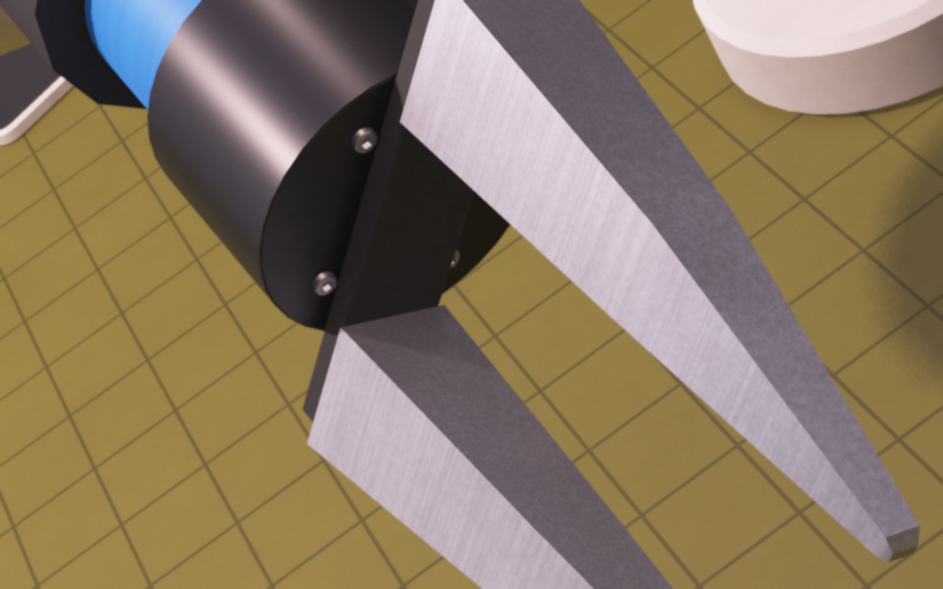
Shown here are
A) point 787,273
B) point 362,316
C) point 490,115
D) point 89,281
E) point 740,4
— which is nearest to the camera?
point 490,115

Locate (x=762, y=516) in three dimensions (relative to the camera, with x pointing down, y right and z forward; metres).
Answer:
(0.065, 0.085, 0.619)

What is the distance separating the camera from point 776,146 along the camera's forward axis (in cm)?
72.5

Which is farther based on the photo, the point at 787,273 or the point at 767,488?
the point at 787,273

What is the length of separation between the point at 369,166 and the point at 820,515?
0.257m

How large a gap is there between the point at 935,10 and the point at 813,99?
0.174 feet

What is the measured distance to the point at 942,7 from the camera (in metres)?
0.685

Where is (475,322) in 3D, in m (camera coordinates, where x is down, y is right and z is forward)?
(0.010, 0.001, 0.733)

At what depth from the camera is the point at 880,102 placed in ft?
2.321

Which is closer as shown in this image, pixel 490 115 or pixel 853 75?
pixel 490 115

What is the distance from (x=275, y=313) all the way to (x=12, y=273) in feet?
0.507

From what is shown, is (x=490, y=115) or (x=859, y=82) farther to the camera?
(x=859, y=82)

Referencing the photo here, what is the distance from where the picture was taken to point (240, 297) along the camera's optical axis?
2.634ft

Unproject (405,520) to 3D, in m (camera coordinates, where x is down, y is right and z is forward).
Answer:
(0.044, -0.013, 0.413)

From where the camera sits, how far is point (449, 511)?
1.319 feet

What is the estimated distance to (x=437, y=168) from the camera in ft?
1.321

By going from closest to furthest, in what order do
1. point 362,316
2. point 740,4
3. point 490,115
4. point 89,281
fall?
point 490,115
point 362,316
point 740,4
point 89,281

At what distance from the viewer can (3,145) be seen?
95.9 centimetres

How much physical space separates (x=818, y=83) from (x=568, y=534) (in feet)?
1.171

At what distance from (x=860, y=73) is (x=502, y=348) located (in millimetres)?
150

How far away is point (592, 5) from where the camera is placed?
82.9 centimetres

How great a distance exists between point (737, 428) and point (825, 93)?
0.389 metres

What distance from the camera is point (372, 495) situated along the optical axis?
42.0 cm
